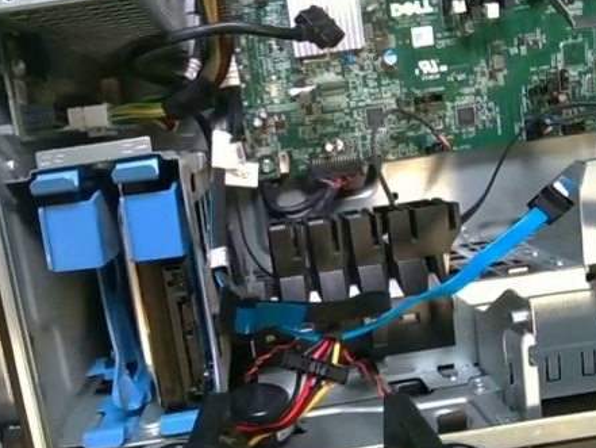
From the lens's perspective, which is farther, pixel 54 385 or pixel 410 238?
pixel 410 238

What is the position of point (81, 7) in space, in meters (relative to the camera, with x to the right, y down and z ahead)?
(-0.080, -0.080, 0.190)

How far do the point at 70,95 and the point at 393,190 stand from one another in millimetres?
214

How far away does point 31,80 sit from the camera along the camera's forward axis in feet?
0.705

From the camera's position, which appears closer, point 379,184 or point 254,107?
point 254,107

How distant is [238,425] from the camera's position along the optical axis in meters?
0.208

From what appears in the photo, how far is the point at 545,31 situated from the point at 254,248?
23.4cm

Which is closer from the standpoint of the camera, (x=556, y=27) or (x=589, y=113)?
(x=589, y=113)

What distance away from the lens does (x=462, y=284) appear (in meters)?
0.239

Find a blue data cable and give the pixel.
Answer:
[470, 268]

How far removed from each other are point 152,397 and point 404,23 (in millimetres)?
263

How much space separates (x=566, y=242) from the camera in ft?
0.962

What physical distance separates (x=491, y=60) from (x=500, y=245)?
15.8cm

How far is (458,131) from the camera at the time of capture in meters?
0.350

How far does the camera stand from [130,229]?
0.671ft

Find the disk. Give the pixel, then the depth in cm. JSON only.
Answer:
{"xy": [165, 328], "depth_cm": 21.7}

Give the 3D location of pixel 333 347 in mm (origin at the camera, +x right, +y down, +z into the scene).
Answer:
(12, 44, 192)

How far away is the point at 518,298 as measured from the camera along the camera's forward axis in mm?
227

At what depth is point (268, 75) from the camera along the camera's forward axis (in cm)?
33.3
